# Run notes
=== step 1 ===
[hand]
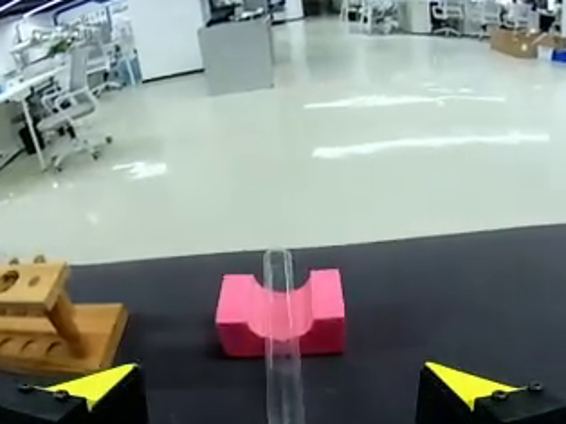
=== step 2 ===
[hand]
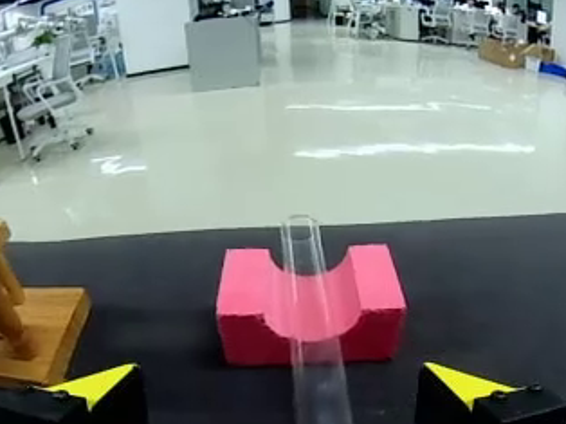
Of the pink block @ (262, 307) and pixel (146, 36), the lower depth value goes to the pink block @ (262, 307).
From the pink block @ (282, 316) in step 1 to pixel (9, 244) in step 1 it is 2.41 meters.
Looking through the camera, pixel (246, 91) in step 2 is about 3.60 meters away.
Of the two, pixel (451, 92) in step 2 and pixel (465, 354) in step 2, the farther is pixel (451, 92) in step 2.
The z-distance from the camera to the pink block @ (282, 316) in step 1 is 0.24 meters.
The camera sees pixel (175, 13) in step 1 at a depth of 4.24 meters.
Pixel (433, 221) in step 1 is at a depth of 1.73 meters.
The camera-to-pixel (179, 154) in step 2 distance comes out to 2.44 meters.
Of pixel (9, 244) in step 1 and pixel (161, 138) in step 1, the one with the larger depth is pixel (161, 138) in step 1.
